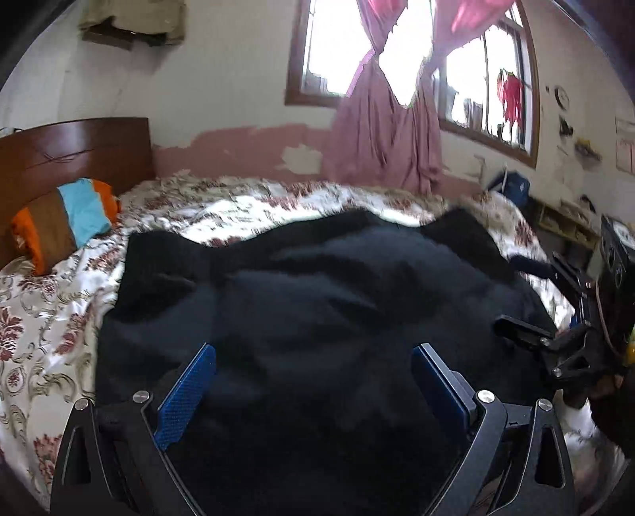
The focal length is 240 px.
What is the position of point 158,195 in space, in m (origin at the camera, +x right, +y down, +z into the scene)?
(-0.800, -0.419, 1.034)

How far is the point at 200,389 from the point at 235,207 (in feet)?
2.01

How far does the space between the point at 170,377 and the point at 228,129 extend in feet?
4.89

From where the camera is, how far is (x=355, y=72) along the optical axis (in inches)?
39.19

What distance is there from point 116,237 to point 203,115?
0.97 meters

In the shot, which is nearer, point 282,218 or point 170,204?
point 282,218

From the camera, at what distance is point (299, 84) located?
1.06 meters

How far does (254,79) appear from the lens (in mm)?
1032

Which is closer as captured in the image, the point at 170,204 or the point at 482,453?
the point at 482,453

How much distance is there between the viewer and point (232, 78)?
3.351ft

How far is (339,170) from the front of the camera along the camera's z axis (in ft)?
4.13

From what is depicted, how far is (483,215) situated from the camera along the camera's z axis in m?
1.04

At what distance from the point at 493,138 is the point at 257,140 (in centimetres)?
152.6

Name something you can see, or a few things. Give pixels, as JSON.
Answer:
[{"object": "large black garment", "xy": [317, 310]}, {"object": "floral cover", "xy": [47, 329]}]

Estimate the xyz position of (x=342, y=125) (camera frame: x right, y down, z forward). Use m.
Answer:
(0.159, -0.817, 1.141)

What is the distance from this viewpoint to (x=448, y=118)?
1.09m

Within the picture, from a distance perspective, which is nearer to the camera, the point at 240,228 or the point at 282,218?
the point at 240,228

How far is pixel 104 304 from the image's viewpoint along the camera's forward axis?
22.3 cm
